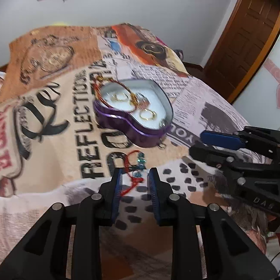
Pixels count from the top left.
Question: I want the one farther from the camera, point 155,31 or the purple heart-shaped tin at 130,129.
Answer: point 155,31

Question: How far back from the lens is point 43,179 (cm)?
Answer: 11.0 cm

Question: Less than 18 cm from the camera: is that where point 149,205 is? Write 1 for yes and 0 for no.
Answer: 1

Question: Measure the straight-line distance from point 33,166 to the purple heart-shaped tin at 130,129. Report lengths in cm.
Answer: 12.7 cm

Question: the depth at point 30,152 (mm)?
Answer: 127 mm

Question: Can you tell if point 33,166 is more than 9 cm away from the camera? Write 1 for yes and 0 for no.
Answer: 1

